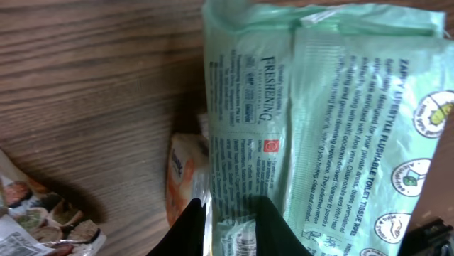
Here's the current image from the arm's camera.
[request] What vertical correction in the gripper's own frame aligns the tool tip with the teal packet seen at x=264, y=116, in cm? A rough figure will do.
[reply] up by 4
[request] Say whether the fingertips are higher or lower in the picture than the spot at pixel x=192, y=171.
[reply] lower
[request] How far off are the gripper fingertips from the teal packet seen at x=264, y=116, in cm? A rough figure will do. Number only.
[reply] 4
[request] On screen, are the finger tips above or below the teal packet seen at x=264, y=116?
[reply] below
